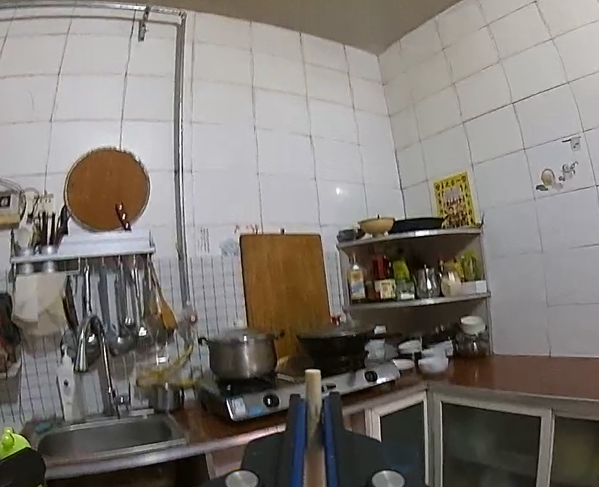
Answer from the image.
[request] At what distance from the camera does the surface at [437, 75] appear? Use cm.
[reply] Depth: 210.9 cm.
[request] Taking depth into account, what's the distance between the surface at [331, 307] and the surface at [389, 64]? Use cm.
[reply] About 165.9 cm apart.
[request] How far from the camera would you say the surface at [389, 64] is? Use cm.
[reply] Its depth is about 244.0 cm.
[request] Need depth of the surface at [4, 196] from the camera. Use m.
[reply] It's 1.256 m away.
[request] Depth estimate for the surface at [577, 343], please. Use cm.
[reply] Somewhere near 139.6 cm.
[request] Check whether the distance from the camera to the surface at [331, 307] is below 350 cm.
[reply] yes
